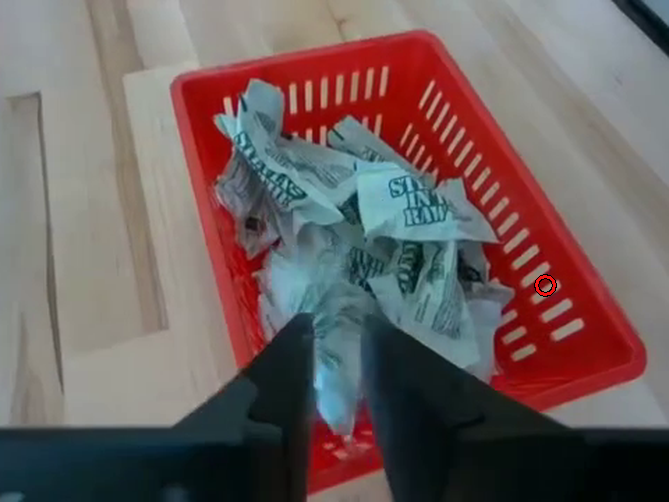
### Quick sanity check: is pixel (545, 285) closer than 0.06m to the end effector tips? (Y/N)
N

